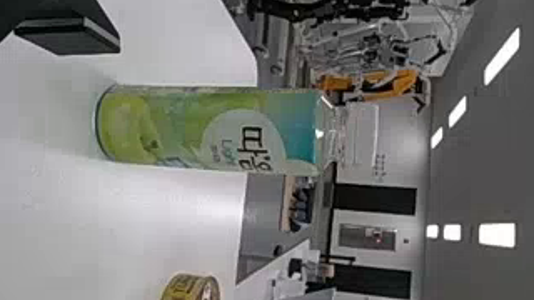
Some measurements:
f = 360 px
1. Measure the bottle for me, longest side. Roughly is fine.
159 millimeters.
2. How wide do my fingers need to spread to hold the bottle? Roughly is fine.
52 millimeters.
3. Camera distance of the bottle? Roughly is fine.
219 millimeters.
